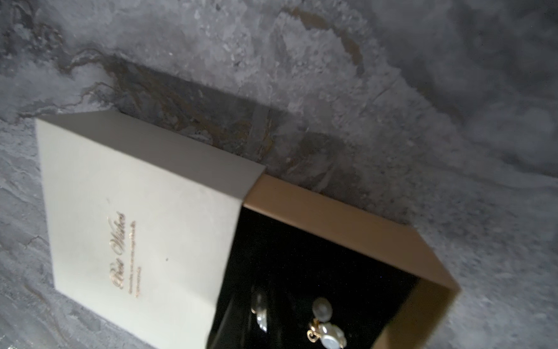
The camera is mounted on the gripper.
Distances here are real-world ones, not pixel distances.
The distance of the point at (430, 144) from the point at (301, 182) is about 2.1 inches.
In camera coordinates, the point at (430, 144) has a depth of 3.5 inches.
The distance separating the point at (18, 330) and the point at (332, 168) is roughly 14.2 inches.
In the real scene, the point at (204, 255) and the point at (162, 44) are separated by 3.6 inches, point to point.
The point at (162, 44) appears at a camera distance of 3.7 inches.
For the point at (332, 168) versus the point at (18, 330), closer to the camera is the point at (332, 168).
From the lens, the point at (204, 255) is about 3.2 inches away.
